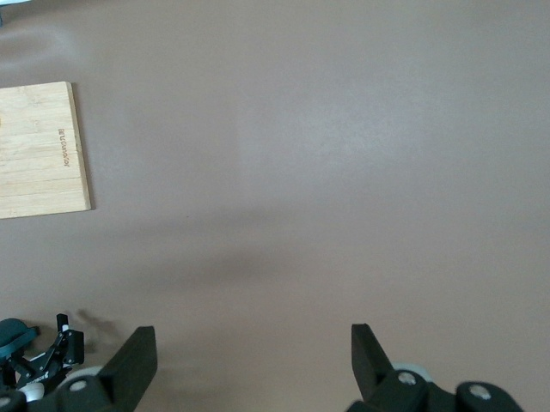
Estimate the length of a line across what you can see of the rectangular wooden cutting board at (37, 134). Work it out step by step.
Actual size ≈ 23.7 cm
Endpoints: (32, 85), (45, 213)
Size in the image = √((45 − 32)² + (213 − 85)²) = 129 px
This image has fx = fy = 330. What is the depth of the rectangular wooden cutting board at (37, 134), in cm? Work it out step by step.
Depth = focal length × actual size / size in the image = 330 × 23.7 / 129 = 60.6 cm
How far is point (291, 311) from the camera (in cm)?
64.1
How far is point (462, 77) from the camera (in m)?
0.576
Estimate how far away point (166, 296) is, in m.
0.651
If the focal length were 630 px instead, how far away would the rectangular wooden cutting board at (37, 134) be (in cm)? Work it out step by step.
Depth = focal length × actual size / size in the image = 630 × 23.7 / 129 = 115.7 cm
